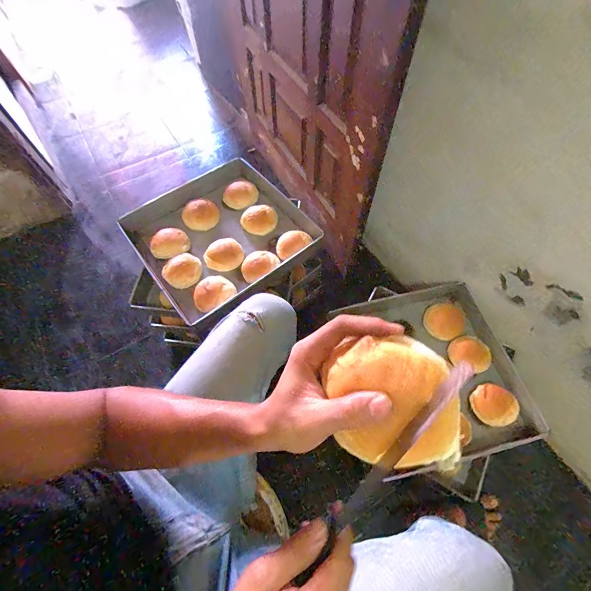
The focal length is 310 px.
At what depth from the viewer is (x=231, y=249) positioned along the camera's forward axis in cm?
82.4

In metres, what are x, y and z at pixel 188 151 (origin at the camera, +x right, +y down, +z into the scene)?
(-0.548, -0.738, 1.610)

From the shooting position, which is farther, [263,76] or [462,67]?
[263,76]

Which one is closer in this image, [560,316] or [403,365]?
[403,365]

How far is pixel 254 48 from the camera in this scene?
3.720ft

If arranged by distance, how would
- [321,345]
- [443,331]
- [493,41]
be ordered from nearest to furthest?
[321,345], [493,41], [443,331]

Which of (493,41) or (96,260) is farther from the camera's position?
(96,260)

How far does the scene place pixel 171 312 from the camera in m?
0.83

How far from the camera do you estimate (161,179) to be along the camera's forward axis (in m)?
1.53

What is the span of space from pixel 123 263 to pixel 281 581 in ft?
3.86

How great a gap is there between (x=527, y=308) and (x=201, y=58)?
227.9 cm

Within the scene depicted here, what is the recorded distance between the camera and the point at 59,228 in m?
1.31

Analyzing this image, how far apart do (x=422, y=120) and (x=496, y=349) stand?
62.2cm

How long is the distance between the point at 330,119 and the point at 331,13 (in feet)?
0.79

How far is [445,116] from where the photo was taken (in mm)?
790

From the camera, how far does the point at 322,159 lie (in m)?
1.02

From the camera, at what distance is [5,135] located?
113.7 centimetres

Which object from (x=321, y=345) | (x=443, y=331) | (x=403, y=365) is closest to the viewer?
(x=403, y=365)

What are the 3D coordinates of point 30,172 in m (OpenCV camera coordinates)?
(-1.108, -0.515, 1.314)

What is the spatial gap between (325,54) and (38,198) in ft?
4.60

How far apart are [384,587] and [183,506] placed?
0.27 m

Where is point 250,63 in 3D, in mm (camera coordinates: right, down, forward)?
(-178, -916, 1244)

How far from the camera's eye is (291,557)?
26.5 centimetres
